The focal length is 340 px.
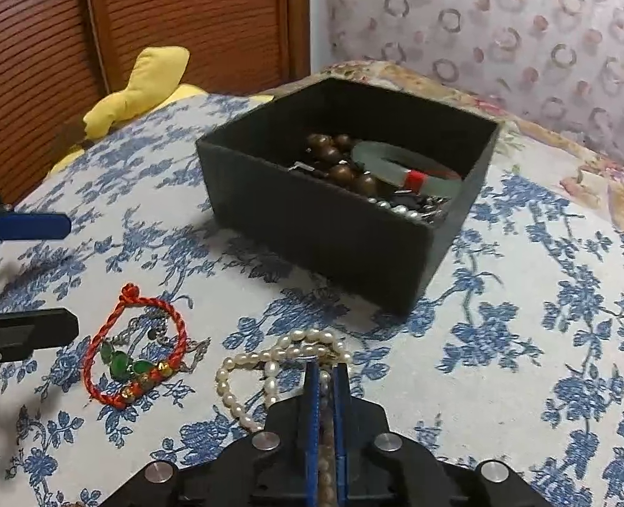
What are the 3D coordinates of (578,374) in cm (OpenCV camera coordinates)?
(13.0, 5.5, 12.1)

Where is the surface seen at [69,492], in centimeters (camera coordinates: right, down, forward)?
(-10.9, 9.9, 9.3)

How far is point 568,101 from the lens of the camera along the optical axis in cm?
133.4

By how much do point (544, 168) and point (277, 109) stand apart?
934 millimetres

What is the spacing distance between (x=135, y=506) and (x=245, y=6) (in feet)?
4.07

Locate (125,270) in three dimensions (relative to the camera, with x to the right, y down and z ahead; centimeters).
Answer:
(-11.1, 0.8, 18.2)

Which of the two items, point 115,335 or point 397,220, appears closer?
point 397,220

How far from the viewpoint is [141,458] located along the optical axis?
0.356 feet

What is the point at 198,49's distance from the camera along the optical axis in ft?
2.81

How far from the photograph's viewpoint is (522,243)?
0.605ft

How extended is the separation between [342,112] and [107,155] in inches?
9.46

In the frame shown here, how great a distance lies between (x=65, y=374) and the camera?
0.14 m

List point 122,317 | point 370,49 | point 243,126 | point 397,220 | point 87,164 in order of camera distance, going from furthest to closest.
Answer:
point 370,49 > point 87,164 > point 243,126 > point 122,317 > point 397,220

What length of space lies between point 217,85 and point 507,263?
107.2 centimetres

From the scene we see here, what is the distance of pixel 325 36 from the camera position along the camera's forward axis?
1947 millimetres

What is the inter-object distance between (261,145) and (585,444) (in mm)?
240

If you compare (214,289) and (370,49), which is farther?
(370,49)

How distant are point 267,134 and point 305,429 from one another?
17.5 cm

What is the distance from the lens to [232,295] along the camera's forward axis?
165 mm

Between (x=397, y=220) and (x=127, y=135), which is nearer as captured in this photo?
(x=397, y=220)

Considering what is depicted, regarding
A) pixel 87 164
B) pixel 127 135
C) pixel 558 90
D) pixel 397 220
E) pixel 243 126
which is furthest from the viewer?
pixel 558 90

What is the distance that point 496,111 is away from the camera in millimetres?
1063

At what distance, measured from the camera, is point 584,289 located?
156 mm
